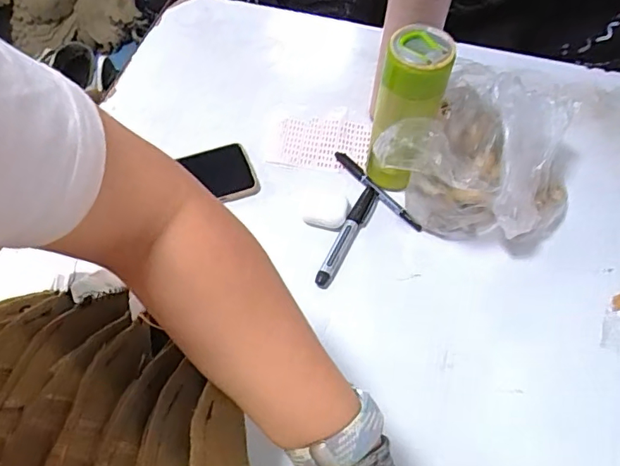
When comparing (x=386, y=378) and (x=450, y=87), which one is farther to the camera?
(x=450, y=87)

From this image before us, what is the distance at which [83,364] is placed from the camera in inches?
14.16

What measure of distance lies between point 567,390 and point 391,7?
0.434 meters

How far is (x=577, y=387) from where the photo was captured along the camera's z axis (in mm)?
490

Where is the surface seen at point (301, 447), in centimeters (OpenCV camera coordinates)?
(-0.6, 13.9, 32.6)

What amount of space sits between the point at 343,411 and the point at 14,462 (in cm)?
20.5

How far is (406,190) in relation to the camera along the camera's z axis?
61.3 cm

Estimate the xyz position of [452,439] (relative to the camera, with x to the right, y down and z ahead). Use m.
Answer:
(0.136, 0.198, 0.481)

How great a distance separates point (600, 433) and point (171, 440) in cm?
39.1

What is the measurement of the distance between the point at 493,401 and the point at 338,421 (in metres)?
0.241

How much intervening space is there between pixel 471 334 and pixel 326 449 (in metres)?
0.261

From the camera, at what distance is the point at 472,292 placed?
1.796ft

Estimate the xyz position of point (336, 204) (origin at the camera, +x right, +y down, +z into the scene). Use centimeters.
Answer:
(3.1, -3.2, 57.9)

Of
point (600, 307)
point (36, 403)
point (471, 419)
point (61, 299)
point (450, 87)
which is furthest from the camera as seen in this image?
point (450, 87)

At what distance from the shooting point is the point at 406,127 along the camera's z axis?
1.616 feet

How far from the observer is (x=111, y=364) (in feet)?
1.207

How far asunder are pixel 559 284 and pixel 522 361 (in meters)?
0.105

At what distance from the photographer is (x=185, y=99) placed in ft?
2.598

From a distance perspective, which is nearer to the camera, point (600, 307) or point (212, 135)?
point (600, 307)

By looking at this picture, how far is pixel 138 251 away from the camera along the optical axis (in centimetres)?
27.8

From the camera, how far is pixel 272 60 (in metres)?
0.783

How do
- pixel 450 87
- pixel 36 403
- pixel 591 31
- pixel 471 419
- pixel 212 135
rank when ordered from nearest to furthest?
pixel 36 403 → pixel 471 419 → pixel 450 87 → pixel 212 135 → pixel 591 31

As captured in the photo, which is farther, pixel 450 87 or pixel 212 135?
pixel 212 135
